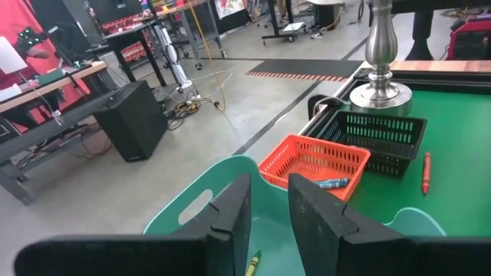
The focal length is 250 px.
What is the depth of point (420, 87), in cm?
58.5
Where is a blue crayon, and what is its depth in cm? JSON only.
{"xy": [336, 183], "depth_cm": 41.4}
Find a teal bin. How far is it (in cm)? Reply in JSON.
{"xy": [271, 241], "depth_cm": 36.4}
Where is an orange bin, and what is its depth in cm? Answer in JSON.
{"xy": [321, 159], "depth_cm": 45.7}
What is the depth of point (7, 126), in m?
2.05
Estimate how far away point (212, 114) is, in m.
2.76
